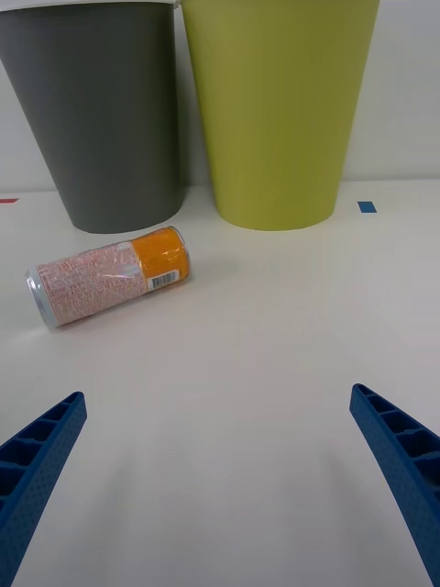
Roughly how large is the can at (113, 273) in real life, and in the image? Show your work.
Physical span ~ 13.1 cm
Edges: (35, 300), (186, 249)
Span in pixels = sqrt((186 - 35)**2 + (300 - 249)**2) = 159 px
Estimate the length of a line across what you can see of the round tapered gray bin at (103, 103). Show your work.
Physical span ~ 16.8 cm
Edges: (28, 121), (177, 114)
Span in pixels = sqrt((177 - 28)**2 + (121 - 114)**2) = 149 px
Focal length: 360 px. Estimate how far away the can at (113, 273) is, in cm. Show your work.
Distance from the camera = focal length * physical span / span in pixels = 360 * 13.1 / 159 = 29.7 cm
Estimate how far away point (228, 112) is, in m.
0.364
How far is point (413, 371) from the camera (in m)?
0.245
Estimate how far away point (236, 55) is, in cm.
32.6
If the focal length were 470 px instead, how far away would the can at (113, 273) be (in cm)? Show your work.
Distance from the camera = focal length * physical span / span in pixels = 470 * 13.1 / 159 = 38.7 cm
